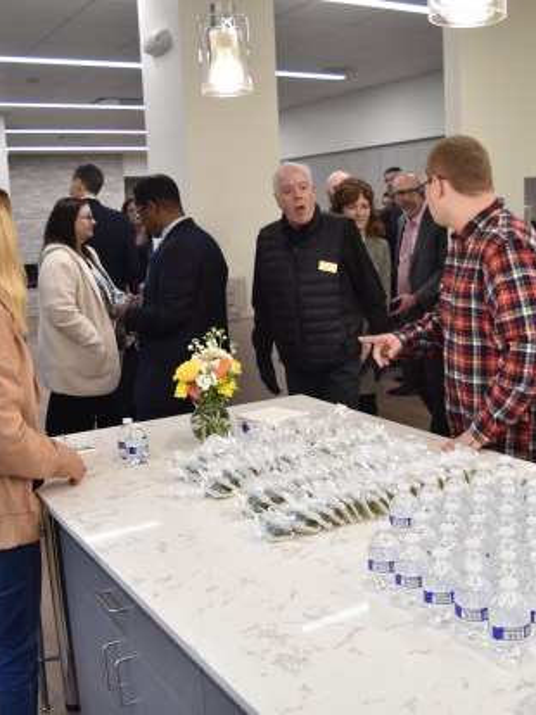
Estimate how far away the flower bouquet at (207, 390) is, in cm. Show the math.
Edge pixels: (224, 330), (198, 439)
Actual span: about 33.0 cm
Span in pixels = sqrt((224 - 198)^2 + (439 - 330)^2) = 112 px
Focal length: about 830 px
Depth = focal length * actual span / span in pixels = 830 * 33.0 / 112 = 244.6 cm
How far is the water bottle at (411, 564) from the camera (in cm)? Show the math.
Edge pixels: (416, 532), (404, 596)
Actual span: about 11.0 cm
Span in pixels = sqrt((416 - 404)^2 + (596 - 532)^2) = 65 px
Depth = focal length * actual span / span in pixels = 830 * 11.0 / 65 = 140.5 cm
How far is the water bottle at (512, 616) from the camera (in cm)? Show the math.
Edge pixels: (506, 576), (512, 658)
Actual span: about 12.1 cm
Span in pixels = sqrt((512 - 506)^2 + (658 - 576)^2) = 82 px
Depth = focal length * actual span / span in pixels = 830 * 12.1 / 82 = 122.5 cm
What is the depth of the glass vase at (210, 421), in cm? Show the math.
Edge pixels: (190, 421), (229, 421)
Actual span: about 11.8 cm
Span in pixels = 229 - 190 = 39 px
Depth = focal length * actual span / span in pixels = 830 * 11.8 / 39 = 251.1 cm
